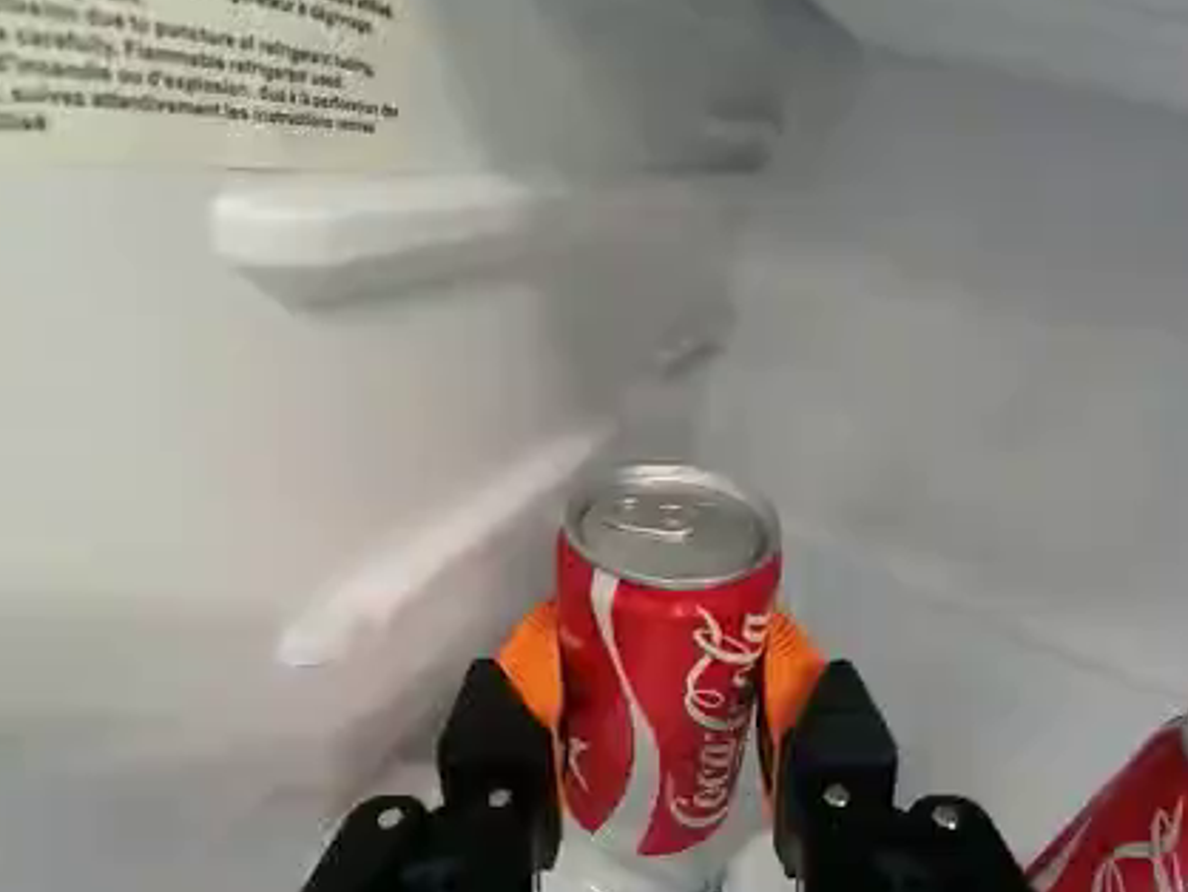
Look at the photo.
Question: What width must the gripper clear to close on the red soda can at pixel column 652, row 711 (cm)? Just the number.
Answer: 4.6

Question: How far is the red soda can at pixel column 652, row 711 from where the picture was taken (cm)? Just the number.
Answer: 16.2

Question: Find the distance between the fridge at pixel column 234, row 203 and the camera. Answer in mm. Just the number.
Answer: 97

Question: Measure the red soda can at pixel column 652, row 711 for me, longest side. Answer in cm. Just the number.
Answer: 10.9

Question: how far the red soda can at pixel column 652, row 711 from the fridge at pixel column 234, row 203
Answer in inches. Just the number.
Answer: 5.0

